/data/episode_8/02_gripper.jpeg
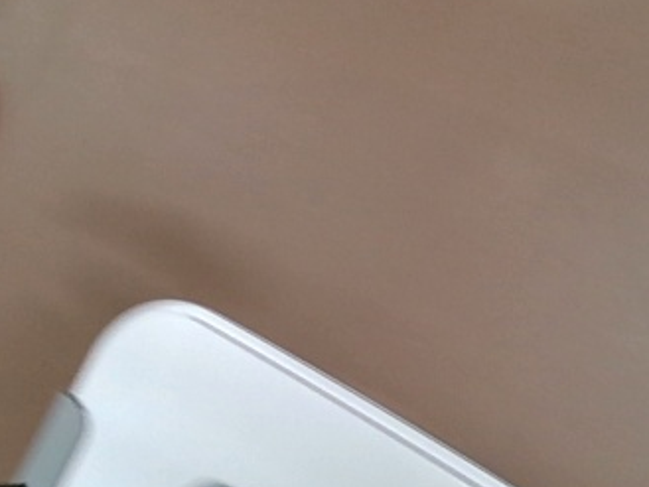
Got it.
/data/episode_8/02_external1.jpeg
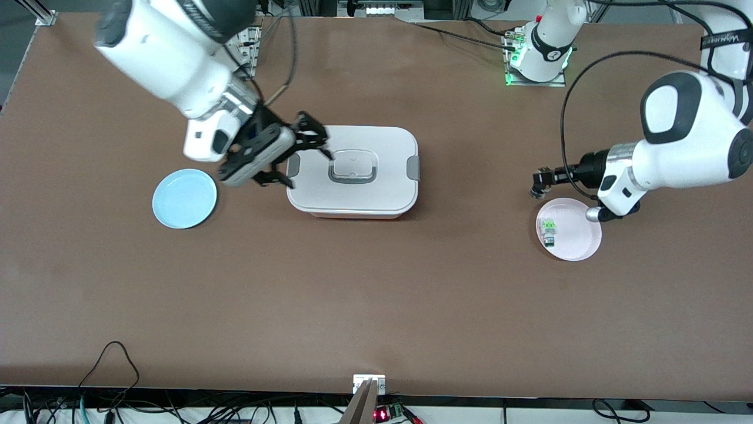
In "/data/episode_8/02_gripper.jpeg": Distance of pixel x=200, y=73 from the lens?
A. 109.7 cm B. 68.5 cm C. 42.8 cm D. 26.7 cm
B. 68.5 cm

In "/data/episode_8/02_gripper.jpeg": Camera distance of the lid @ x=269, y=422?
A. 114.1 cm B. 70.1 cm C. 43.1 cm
C. 43.1 cm

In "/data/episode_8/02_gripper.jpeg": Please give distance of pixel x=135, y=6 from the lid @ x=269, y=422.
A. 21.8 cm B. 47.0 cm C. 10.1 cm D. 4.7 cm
B. 47.0 cm

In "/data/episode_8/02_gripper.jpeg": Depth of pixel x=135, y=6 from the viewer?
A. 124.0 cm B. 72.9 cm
B. 72.9 cm

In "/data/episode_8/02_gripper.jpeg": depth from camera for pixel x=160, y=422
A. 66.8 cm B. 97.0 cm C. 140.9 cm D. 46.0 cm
D. 46.0 cm

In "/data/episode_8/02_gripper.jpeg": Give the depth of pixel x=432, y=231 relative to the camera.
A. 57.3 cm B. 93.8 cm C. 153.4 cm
A. 57.3 cm

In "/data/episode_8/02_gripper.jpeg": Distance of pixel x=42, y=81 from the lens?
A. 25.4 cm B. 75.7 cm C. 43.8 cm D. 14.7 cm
B. 75.7 cm

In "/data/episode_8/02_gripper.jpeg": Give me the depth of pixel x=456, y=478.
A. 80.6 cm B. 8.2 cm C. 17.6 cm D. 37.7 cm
D. 37.7 cm

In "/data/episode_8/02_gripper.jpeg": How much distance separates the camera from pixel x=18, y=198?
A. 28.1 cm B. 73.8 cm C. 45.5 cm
B. 73.8 cm

